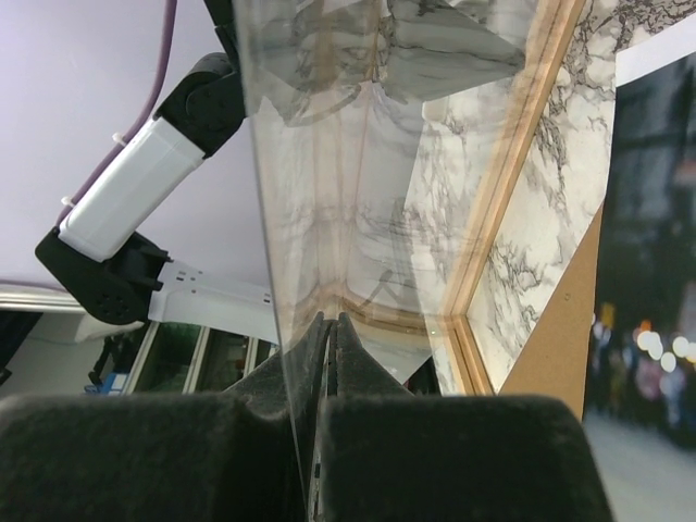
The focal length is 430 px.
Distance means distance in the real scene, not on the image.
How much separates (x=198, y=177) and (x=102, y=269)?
0.33m

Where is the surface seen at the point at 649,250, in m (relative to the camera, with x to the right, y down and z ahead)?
(0.137, -0.006, 0.194)

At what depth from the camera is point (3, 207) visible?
2.426 feet

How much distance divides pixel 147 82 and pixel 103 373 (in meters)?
2.19

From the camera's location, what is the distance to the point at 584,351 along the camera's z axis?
9.21 inches

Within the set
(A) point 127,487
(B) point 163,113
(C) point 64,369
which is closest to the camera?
(A) point 127,487

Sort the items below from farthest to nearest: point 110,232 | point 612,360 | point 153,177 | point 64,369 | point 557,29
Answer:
point 64,369 > point 110,232 > point 153,177 > point 557,29 > point 612,360

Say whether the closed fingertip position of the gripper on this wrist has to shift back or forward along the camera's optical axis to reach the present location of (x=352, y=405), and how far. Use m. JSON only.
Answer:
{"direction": "back", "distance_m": 0.115}

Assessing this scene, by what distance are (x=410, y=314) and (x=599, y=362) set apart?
1.139 ft

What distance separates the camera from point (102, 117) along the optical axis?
0.65 meters

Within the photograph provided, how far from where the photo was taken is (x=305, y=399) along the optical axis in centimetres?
7.7

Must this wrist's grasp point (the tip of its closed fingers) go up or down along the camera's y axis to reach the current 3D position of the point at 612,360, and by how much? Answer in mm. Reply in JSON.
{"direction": "down", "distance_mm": 29}

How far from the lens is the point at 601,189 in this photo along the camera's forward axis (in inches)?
9.28

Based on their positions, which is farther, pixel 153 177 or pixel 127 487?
pixel 153 177

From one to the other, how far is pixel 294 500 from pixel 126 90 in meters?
0.71

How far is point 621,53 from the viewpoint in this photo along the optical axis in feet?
0.73

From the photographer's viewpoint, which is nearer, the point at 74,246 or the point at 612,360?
the point at 612,360

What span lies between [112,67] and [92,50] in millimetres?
30

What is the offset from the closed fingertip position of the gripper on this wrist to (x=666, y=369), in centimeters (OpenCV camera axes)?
(14.2, 2.6, 3.2)

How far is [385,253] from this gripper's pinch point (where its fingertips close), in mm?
421

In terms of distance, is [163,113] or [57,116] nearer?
[163,113]

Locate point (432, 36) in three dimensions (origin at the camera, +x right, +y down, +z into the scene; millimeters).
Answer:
(57, -160, 297)

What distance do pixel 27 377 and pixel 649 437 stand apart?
2829 millimetres

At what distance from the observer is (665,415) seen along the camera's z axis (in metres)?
0.18

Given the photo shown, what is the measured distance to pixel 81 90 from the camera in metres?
0.62

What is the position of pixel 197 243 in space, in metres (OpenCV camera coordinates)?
(-0.296, -0.040, 0.819)

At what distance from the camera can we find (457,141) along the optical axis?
455 mm
